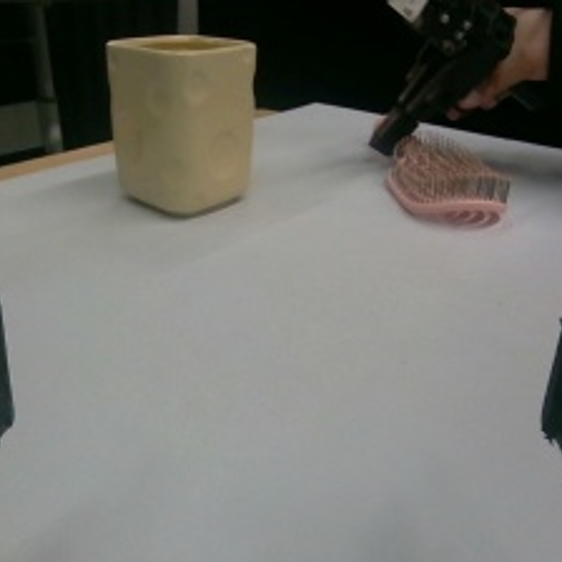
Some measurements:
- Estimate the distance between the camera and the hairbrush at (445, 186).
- 39.8 cm
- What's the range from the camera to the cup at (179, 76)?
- 33.4 cm
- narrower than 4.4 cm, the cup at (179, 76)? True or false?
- false
